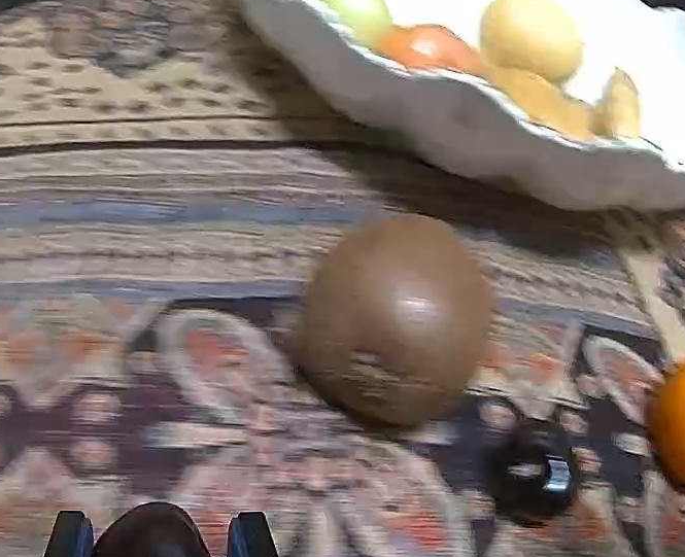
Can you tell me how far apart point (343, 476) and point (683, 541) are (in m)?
0.124

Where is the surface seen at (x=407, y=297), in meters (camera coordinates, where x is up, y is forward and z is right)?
(-0.004, 0.163, 0.017)

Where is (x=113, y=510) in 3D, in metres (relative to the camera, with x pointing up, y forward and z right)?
(-0.060, 0.148, -0.058)

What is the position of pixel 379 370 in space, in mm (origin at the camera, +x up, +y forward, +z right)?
(-23, 160, 10)

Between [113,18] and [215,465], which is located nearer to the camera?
[215,465]

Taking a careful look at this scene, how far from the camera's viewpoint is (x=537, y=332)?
0.226 metres

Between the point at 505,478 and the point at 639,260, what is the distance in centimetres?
14.9

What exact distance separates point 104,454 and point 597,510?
0.152 meters

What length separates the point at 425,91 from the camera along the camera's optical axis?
20.7 centimetres

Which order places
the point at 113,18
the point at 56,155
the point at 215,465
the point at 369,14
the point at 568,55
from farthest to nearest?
the point at 113,18 → the point at 568,55 → the point at 369,14 → the point at 56,155 → the point at 215,465

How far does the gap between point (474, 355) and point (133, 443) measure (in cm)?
9.7

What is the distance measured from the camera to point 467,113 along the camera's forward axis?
20.6 cm

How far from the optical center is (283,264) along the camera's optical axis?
0.221 metres

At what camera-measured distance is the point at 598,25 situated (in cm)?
36.5

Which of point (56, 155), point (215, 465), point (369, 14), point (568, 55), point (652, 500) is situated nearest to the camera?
point (215, 465)

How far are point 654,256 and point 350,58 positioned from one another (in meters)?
0.167

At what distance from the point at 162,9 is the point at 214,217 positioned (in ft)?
0.610

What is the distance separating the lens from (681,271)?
0.273 m

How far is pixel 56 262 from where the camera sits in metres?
0.200

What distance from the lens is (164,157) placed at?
249mm

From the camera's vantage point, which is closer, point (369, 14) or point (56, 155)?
point (56, 155)

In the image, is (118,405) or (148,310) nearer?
(118,405)

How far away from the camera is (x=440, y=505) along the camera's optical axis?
17.2 centimetres
